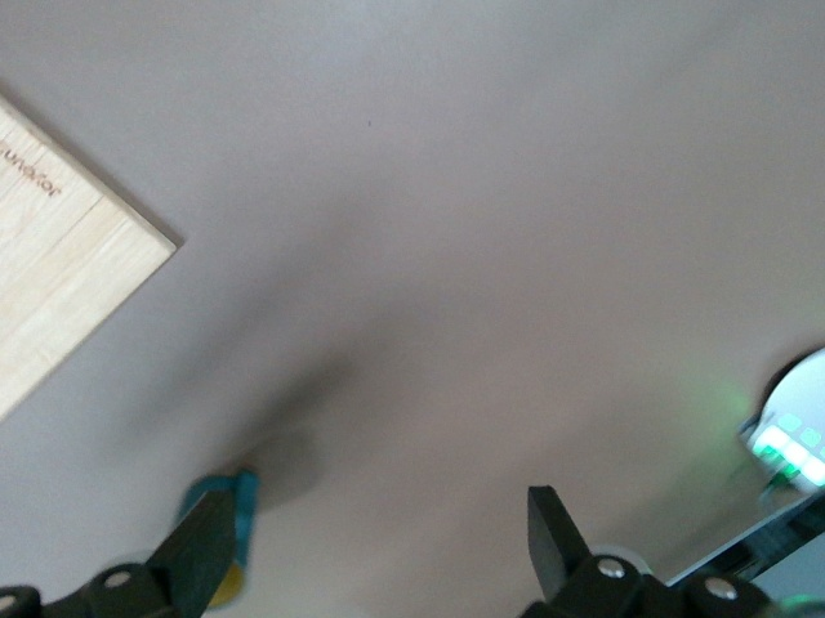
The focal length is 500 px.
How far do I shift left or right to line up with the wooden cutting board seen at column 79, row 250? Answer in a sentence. The lateral move that lines the hand up with the wooden cutting board is 250 mm left.
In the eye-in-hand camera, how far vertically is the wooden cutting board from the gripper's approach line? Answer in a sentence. In the tool frame, the wooden cutting board's up/down displacement from the approach line is 81 mm up.
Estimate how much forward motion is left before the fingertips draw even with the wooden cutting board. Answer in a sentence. Only counting the approach direction, the wooden cutting board is forward of the fingertip plane by 236 mm.
